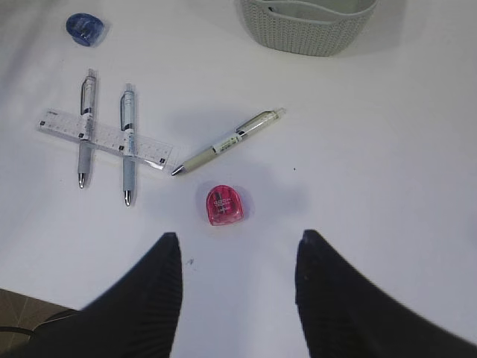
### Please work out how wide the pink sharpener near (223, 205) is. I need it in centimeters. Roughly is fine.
About 4 cm across.

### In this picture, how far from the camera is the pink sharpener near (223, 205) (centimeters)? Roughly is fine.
The depth is 38 cm.

